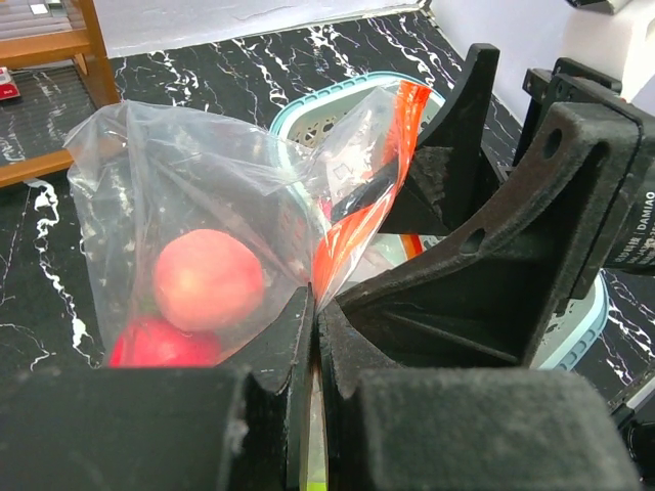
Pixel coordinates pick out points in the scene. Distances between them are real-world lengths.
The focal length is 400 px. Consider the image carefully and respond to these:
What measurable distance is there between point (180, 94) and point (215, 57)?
0.094 meters

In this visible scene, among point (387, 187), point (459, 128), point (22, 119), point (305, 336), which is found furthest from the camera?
point (22, 119)

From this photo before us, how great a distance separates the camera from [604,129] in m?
0.092

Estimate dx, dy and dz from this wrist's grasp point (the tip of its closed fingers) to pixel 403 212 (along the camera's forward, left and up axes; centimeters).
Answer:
(7.8, -4.9, 3.9)

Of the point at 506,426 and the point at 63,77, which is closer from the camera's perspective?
the point at 506,426

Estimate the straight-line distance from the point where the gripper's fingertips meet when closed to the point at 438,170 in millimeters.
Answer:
109

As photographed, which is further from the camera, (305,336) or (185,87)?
(185,87)

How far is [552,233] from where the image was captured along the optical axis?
11.4 centimetres

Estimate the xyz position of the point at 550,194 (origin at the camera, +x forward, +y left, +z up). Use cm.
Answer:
(10.3, -5.9, 1.4)

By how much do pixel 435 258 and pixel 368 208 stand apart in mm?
36

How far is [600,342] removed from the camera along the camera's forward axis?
1.694 ft

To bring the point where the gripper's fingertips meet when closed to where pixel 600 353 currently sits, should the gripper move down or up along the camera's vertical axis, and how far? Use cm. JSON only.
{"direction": "down", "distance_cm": 11.6}

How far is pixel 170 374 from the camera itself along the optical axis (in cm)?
3.4

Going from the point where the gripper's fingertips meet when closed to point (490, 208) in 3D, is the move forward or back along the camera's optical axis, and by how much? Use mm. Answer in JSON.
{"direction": "back", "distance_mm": 28}

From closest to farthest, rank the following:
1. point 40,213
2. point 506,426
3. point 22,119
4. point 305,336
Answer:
point 506,426, point 305,336, point 40,213, point 22,119

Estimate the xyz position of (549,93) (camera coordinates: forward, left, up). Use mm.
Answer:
(145, -83, 56)

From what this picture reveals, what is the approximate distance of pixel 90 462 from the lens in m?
0.029

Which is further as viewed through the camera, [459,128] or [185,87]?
[185,87]

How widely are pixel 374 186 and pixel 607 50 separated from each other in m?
0.093

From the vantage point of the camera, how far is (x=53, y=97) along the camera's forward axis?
49.4cm

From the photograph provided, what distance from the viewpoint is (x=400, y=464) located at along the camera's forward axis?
0.095 ft

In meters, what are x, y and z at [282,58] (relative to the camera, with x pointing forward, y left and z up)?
(0.624, 0.058, 0.296)

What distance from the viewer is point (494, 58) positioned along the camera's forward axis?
0.187 m

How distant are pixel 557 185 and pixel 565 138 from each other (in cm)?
1.2

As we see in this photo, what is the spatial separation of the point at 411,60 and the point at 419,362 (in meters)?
0.671

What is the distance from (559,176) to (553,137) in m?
0.013

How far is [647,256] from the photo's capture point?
0.484 feet
